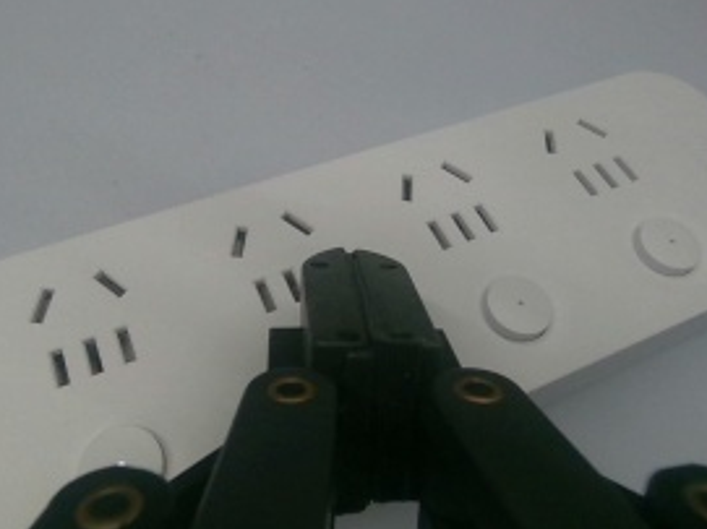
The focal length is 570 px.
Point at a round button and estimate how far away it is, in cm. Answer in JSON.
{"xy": [515, 298], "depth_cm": 11.8}
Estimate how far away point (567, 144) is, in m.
0.14
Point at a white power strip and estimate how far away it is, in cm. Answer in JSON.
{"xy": [588, 217], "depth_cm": 13.2}
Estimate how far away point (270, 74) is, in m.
0.19
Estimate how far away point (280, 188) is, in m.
0.13
